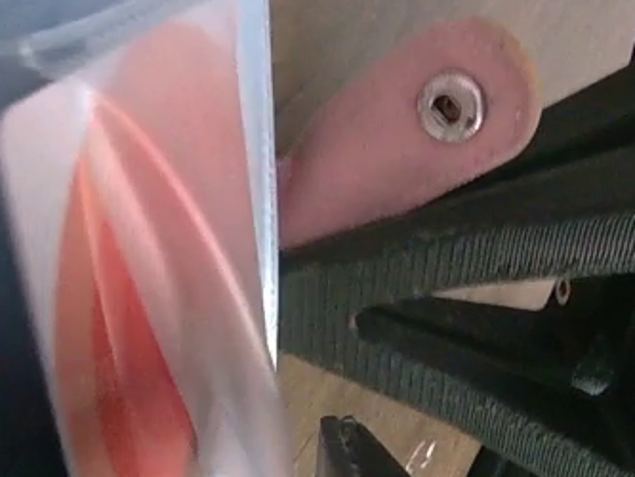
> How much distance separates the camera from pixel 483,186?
~11.5 centimetres
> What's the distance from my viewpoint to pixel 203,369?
~9.2 centimetres
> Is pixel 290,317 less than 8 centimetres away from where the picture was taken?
No
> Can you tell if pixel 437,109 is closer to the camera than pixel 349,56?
Yes
